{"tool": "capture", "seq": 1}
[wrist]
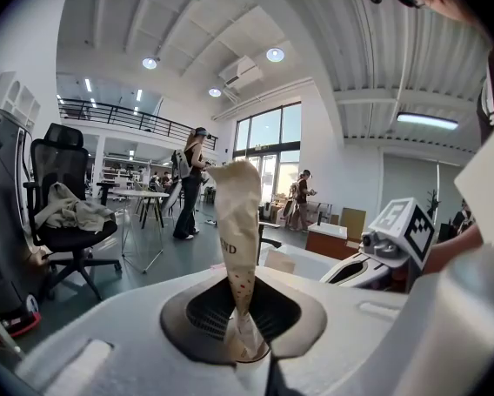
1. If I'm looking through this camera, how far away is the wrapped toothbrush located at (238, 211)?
8 cm
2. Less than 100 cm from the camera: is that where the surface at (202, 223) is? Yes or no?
no
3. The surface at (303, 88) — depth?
365 cm
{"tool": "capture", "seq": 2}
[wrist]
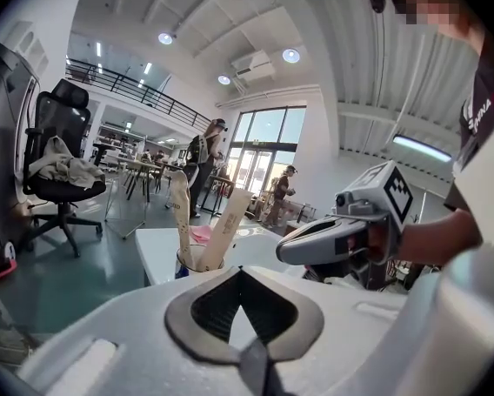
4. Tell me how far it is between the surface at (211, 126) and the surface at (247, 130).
413 cm
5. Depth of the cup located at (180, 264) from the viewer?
16 cm
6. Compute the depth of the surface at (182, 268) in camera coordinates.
16 cm
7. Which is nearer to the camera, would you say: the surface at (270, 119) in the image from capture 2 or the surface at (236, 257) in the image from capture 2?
the surface at (236, 257) in the image from capture 2
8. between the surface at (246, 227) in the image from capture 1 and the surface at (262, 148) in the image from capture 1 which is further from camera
the surface at (262, 148) in the image from capture 1
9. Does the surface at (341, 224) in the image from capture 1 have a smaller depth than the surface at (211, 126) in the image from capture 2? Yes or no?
no
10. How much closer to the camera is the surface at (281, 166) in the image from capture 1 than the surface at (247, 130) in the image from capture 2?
84 cm
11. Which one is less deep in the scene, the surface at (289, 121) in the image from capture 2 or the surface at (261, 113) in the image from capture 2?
the surface at (289, 121) in the image from capture 2
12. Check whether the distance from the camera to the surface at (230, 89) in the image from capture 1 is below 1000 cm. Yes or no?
yes
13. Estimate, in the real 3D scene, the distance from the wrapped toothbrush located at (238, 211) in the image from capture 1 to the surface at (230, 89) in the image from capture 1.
674 cm
